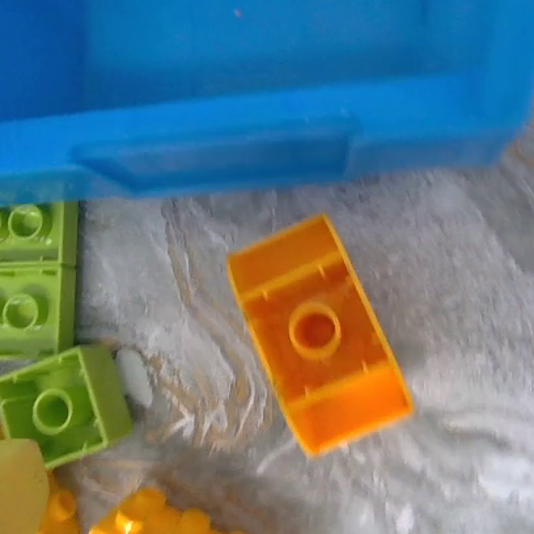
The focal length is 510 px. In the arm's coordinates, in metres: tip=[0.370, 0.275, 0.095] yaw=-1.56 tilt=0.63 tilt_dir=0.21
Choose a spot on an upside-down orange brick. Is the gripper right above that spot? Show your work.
Upside-down orange brick: at (318, 334)
Spot straight below the gripper: (319, 423)
Gap right in the image ~ 0.001 m
Gap up in the image ~ 0.024 m
Image right, in the arm's axes = (cos(yaw), sin(yaw)) = (cos(-1.56), sin(-1.56)) = (0.011, -1.000)
Image up, in the arm's axes = (-sin(yaw), cos(yaw)) = (1.000, 0.011)
Move = gap right * image right + gap up * image up = 0.001 * (0.011, -1.000) + 0.024 * (1.000, 0.011) = (0.024, -0.001) m
New position = tip + move = (0.370, 0.275) + (0.024, -0.001) = (0.394, 0.274) m
Length of the move = sqrt(0.024**2 + (-0.001)**2) = 0.024 m
Lined up (within 0.02 m)? 0.024 >= 0.02, so no
